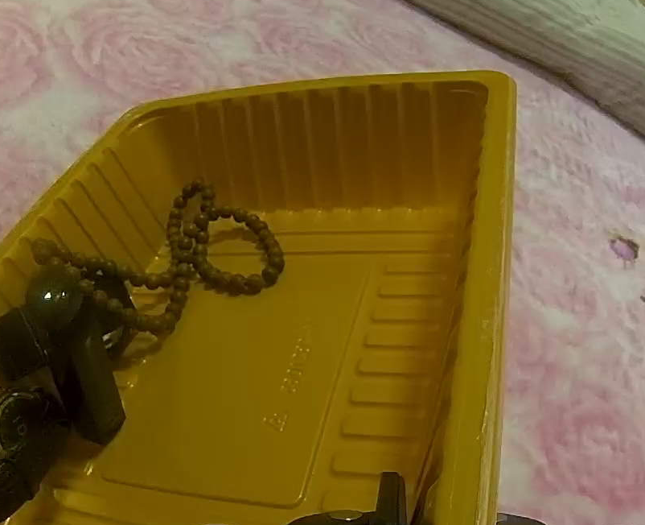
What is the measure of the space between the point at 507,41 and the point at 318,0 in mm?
261

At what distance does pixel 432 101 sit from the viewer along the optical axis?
0.902ft

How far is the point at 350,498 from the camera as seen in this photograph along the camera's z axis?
0.584 feet

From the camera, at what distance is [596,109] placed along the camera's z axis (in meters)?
0.745

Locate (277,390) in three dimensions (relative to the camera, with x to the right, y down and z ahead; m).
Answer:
(-0.018, 0.048, 0.225)

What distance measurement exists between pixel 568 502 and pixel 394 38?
0.504m

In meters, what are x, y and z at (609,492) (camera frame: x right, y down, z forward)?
(0.173, 0.138, 0.315)

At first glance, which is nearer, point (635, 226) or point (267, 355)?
point (267, 355)

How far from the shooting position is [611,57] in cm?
69.7

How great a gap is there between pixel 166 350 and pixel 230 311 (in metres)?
0.034

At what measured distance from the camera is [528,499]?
0.957ft

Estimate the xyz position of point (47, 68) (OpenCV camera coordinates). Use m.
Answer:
(-0.197, -0.140, 0.378)

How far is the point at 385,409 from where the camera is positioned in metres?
0.207

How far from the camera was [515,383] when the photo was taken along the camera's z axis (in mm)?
350

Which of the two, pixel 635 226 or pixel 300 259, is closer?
pixel 300 259

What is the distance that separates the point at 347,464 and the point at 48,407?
4.60 inches

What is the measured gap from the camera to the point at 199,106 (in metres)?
0.312

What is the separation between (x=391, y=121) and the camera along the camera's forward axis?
28.5 centimetres

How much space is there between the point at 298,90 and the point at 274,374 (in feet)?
0.470

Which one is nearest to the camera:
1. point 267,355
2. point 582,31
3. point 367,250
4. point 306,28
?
point 267,355

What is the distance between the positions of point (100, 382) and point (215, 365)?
1.96 inches

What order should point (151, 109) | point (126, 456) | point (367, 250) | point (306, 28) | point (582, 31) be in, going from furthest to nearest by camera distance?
1. point (582, 31)
2. point (306, 28)
3. point (151, 109)
4. point (367, 250)
5. point (126, 456)
